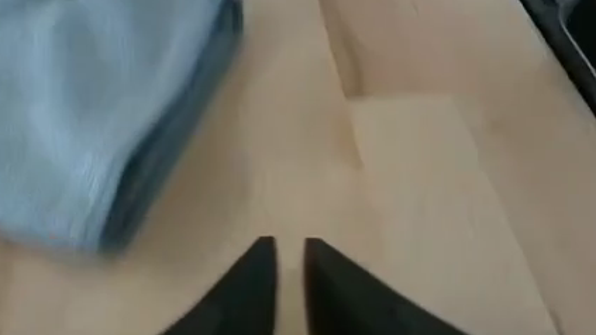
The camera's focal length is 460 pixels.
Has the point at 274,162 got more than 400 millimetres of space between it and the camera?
no

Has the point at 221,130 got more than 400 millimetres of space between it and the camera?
no

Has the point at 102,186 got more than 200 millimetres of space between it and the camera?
no

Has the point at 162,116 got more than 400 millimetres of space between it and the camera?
no

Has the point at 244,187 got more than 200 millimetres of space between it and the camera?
no

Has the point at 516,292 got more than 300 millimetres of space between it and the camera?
no

